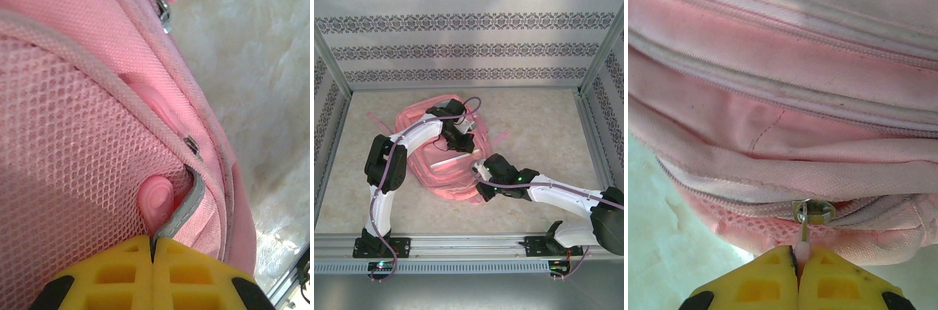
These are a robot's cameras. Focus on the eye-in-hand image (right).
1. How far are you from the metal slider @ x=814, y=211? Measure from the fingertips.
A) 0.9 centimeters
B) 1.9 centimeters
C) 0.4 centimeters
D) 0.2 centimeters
B)
